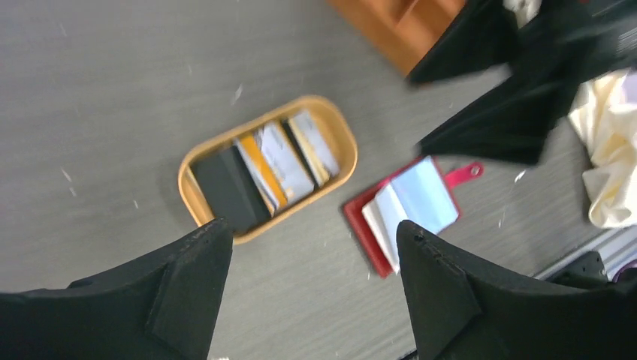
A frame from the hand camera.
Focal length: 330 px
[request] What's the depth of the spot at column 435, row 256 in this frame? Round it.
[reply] Around 10 cm
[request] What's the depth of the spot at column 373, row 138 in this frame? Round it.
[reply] Around 43 cm
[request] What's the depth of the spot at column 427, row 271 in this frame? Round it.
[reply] Around 10 cm
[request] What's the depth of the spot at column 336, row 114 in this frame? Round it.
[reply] Around 37 cm
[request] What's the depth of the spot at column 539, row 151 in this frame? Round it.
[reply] Around 20 cm
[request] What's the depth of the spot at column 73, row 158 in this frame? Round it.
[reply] Around 31 cm
